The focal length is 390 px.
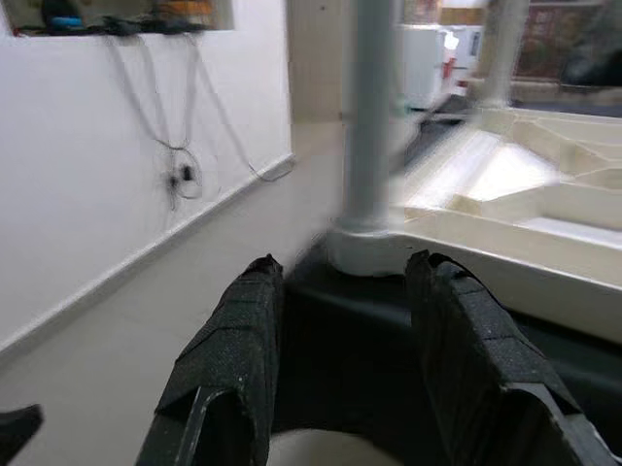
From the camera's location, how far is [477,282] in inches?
3.23

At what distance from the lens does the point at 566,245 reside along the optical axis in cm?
24.1

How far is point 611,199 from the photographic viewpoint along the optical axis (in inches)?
12.52

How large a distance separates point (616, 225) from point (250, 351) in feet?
1.190

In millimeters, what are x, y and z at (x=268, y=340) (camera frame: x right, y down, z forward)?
(-9, 21, 74)

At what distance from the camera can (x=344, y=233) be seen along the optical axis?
26.4 cm

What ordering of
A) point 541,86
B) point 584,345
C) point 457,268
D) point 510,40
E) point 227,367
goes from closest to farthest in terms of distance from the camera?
point 227,367, point 457,268, point 584,345, point 510,40, point 541,86

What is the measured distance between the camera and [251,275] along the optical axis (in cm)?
9.1

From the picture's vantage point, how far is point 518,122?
528 mm

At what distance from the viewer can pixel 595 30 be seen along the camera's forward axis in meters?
0.939

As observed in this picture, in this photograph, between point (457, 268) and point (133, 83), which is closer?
point (457, 268)

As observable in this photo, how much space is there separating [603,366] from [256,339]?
21.7 centimetres

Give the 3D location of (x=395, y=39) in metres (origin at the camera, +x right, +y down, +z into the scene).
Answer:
(0.044, -0.102, 0.209)

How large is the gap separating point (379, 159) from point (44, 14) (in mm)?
1252

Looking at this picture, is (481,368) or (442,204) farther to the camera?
(442,204)

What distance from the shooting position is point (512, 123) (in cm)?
53.4

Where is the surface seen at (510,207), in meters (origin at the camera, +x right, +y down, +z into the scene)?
(0.167, -0.019, 0.331)

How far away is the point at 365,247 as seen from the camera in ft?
0.854

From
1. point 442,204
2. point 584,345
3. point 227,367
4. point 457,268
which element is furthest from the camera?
point 442,204

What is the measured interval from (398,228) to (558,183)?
0.552 feet

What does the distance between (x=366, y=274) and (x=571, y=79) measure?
1033mm

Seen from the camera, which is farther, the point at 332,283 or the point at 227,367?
the point at 332,283

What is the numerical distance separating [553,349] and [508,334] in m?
0.181
